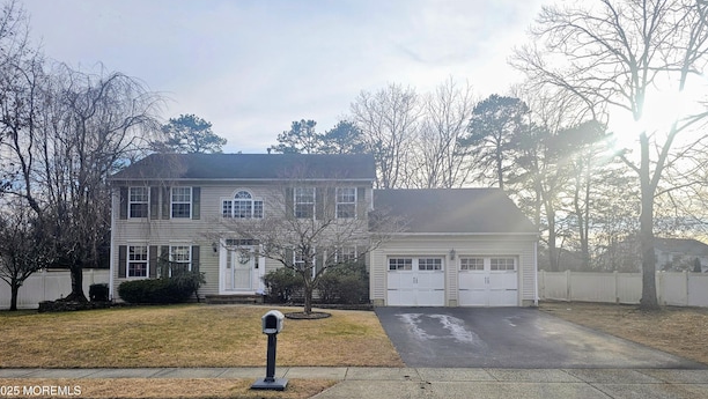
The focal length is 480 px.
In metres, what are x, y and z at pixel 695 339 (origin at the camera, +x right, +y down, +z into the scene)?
(8.38, 3.43, 11.78)

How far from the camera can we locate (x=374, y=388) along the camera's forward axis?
7302 mm

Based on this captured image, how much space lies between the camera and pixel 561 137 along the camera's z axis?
2732 centimetres

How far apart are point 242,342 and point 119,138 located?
1066 cm

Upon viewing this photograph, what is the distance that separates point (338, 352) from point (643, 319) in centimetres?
1126

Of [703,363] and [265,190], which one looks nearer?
[703,363]

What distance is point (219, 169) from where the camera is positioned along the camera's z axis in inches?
842

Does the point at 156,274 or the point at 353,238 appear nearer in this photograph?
the point at 353,238

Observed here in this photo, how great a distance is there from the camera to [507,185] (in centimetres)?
3077

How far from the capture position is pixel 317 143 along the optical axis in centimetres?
3892

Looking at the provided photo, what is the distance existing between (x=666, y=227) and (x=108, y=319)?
26580 millimetres

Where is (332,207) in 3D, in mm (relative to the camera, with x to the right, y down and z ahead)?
(-755, 286, 16984)

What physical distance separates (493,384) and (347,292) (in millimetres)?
10996

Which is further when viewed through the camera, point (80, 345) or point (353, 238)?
point (353, 238)

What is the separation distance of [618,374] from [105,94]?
17.5 meters

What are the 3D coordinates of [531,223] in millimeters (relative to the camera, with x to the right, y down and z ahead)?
(7158, 979, 19372)

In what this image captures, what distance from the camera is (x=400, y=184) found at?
34409 millimetres

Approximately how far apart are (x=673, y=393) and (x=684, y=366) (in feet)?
7.82

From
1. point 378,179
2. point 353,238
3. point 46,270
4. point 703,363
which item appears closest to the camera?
point 703,363

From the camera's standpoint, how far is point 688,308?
61.6 feet

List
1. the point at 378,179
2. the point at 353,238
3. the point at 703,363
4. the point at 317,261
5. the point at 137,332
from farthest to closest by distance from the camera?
the point at 378,179 > the point at 317,261 > the point at 353,238 > the point at 137,332 > the point at 703,363

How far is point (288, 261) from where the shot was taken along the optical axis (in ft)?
59.2

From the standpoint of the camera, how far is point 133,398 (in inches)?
263
